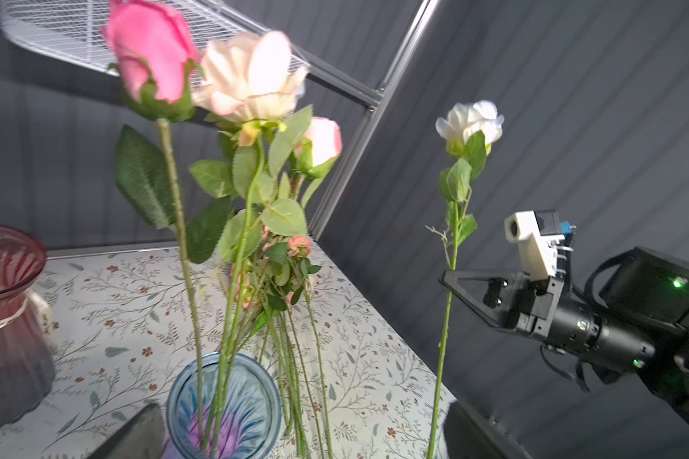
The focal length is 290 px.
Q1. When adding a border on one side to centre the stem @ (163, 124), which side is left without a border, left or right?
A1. Right.

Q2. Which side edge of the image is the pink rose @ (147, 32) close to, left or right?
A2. Left.

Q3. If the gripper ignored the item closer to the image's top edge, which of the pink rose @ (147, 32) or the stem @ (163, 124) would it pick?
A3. The stem.

